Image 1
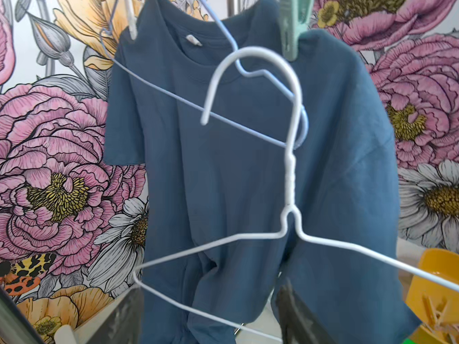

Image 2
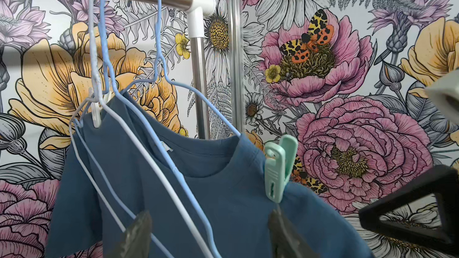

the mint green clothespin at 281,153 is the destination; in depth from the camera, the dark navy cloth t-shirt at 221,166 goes closer
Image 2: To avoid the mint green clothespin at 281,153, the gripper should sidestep left.
